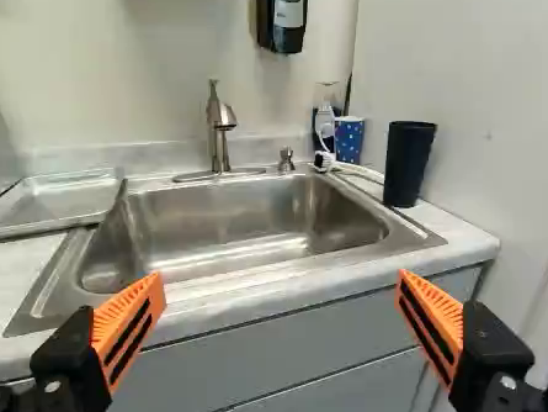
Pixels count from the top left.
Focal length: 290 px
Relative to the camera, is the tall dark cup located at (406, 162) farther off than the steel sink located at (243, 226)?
Nope
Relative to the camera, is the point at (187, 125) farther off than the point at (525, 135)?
Yep
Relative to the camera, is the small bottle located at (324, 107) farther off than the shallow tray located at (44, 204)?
Yep
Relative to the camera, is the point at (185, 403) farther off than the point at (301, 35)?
Nope
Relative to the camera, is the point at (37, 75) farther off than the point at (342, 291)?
Yep
